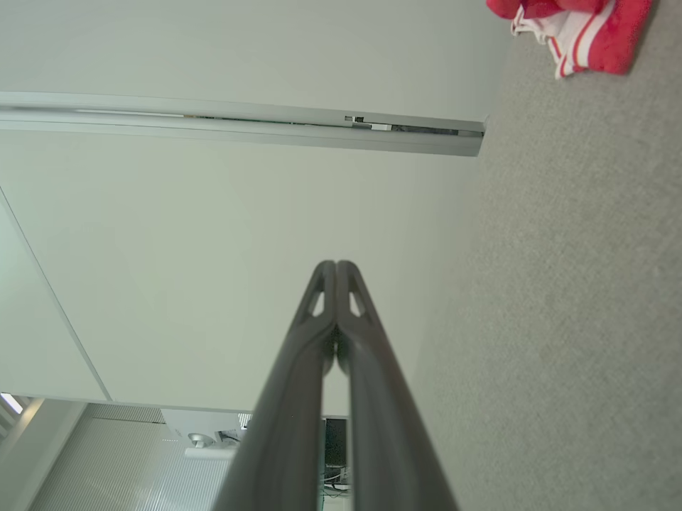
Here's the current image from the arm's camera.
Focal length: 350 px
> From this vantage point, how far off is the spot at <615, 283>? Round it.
Around 17 centimetres.
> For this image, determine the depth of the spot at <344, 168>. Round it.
Roughly 67 centimetres.
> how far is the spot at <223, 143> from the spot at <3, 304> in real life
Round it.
They're about 82 centimetres apart.
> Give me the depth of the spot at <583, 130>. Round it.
Roughly 20 centimetres from the viewpoint.
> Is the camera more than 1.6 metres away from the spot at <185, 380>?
No.
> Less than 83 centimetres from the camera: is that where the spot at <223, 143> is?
Yes.
